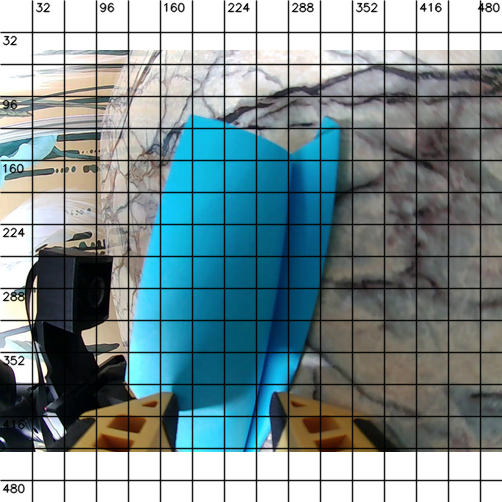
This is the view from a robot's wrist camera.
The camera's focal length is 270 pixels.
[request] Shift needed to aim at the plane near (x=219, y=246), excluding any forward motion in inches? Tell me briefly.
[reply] Roughly 0.2 inches left and 2.0 inches up.
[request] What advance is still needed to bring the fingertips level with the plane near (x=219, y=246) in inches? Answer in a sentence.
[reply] I'd say 0.4 inches.
